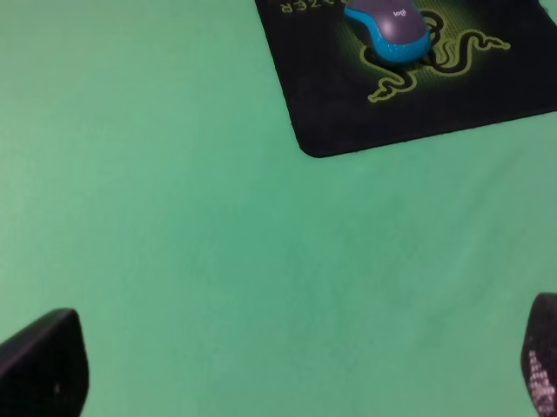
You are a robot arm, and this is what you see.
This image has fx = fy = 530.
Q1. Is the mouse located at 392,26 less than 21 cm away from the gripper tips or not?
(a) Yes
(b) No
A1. (b) No

